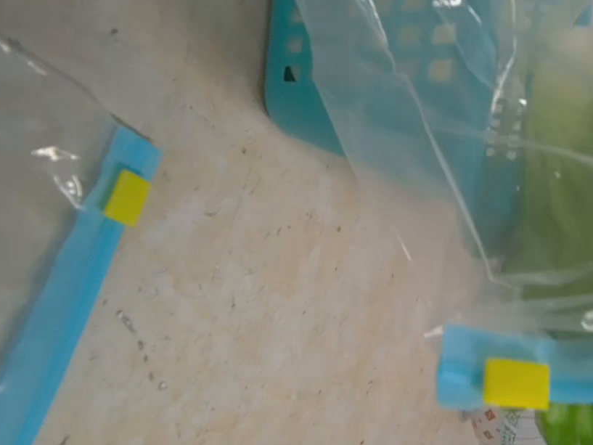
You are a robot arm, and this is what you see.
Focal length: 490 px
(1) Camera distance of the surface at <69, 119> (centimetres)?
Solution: 15.3 centimetres
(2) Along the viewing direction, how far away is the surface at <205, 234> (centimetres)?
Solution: 19.6 centimetres
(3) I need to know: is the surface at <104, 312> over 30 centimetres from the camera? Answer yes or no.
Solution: no
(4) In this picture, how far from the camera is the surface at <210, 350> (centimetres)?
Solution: 20.8 centimetres
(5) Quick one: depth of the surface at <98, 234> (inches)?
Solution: 6.4 inches
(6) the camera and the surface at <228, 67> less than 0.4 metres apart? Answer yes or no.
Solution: yes
